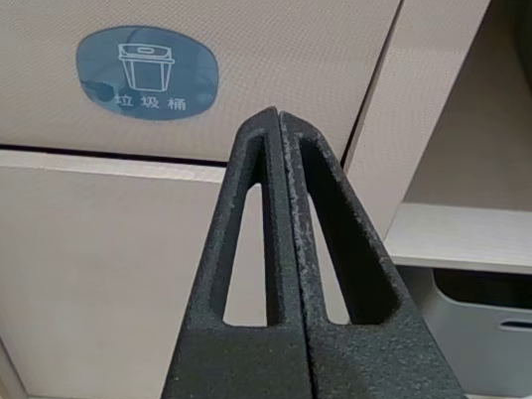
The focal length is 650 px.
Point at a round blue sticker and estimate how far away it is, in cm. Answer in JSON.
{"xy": [145, 68], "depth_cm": 44.6}
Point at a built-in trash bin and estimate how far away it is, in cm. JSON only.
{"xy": [520, 327], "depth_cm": 73.7}
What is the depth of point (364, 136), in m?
0.475
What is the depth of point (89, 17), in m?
0.407
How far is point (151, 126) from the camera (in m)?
0.500
